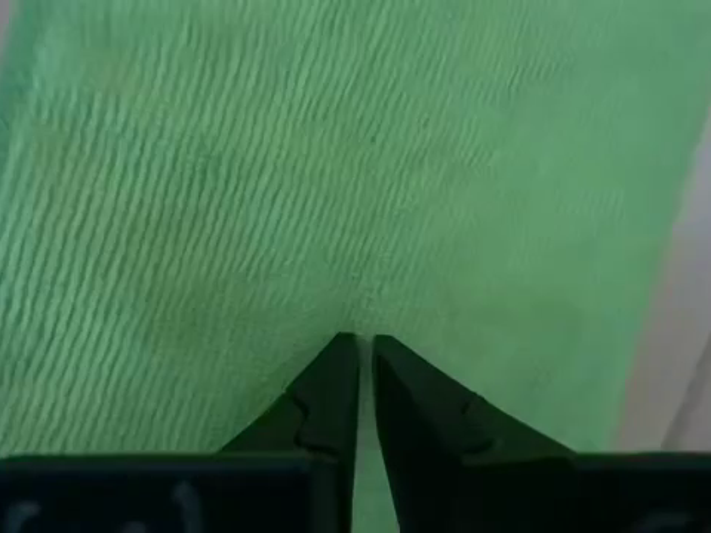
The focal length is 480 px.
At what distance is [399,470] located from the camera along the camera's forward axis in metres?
0.082

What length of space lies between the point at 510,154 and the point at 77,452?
117 millimetres

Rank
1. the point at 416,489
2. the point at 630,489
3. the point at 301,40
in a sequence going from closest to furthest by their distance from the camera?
the point at 630,489
the point at 416,489
the point at 301,40

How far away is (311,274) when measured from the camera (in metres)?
0.105

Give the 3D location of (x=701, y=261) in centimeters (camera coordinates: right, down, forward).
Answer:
(10.4, -0.2, 15.2)

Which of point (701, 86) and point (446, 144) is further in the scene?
point (701, 86)

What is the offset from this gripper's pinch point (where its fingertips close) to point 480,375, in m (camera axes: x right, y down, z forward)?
(0.030, 0.008, 0.016)

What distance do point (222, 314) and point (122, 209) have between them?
0.095ft

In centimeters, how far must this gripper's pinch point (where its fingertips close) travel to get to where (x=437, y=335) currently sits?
2.0

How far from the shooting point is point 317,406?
70 mm

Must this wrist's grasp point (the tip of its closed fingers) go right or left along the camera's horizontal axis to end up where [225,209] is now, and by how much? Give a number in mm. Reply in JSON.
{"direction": "left", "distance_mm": 29}

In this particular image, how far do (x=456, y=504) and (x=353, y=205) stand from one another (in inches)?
2.60

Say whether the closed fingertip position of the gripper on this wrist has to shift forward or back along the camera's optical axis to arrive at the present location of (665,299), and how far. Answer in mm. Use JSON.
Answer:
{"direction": "forward", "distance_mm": 38}

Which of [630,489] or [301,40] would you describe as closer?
[630,489]

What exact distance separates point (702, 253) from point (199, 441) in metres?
0.153

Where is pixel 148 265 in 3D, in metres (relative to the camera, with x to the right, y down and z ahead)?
(-0.041, 0.000, 0.092)

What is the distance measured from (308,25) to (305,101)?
15 millimetres

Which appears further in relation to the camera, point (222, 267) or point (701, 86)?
point (701, 86)

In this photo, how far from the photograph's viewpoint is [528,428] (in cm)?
6.6

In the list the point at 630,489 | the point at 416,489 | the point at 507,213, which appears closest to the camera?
the point at 630,489

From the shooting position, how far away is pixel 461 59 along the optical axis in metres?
0.112

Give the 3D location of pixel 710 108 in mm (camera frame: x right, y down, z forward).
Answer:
(101, -45, 144)

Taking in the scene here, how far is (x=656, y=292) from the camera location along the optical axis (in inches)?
5.76

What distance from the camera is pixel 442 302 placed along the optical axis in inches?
4.66

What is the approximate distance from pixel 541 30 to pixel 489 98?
2.2 cm

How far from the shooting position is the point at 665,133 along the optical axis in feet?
0.456

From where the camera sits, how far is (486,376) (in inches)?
4.98
